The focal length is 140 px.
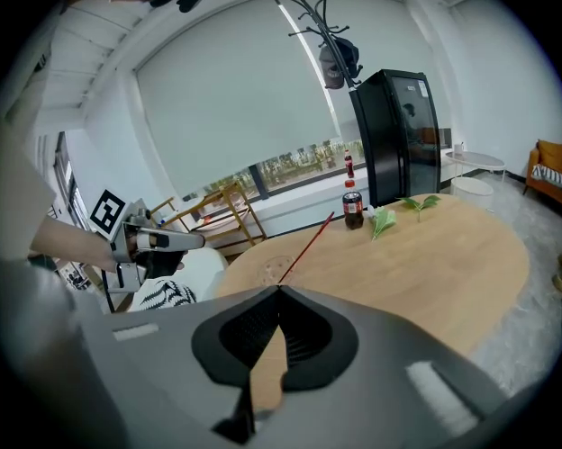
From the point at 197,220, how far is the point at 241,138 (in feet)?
3.68

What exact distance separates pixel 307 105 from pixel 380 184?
85.0 centimetres

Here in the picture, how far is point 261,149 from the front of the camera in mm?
1077

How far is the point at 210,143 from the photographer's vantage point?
1.04 metres

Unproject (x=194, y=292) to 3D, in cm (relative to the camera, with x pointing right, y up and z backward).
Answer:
(-52.9, -42.9, -71.8)

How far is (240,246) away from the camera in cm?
117.1

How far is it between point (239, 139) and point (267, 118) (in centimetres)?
30.2

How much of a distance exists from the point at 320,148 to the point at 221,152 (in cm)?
91.7

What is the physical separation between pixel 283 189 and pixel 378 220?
3.472 feet

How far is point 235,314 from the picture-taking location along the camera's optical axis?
0.209 ft

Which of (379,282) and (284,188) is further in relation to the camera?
(284,188)

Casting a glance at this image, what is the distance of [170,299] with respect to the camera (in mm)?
578

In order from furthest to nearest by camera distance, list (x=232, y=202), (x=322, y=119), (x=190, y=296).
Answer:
(x=232, y=202)
(x=322, y=119)
(x=190, y=296)

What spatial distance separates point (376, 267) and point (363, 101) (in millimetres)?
800

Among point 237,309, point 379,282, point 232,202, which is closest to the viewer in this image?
point 237,309

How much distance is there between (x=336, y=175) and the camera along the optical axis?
122.1cm

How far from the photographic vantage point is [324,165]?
1218mm

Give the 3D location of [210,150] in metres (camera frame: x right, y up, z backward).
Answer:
(-0.655, 0.676, -1.076)

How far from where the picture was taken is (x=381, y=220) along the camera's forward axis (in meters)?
0.35

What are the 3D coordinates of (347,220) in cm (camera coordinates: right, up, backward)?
(21.4, 1.0, -41.5)

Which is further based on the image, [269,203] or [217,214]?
[217,214]

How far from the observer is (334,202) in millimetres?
1077

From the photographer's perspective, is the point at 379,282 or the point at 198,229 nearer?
the point at 379,282
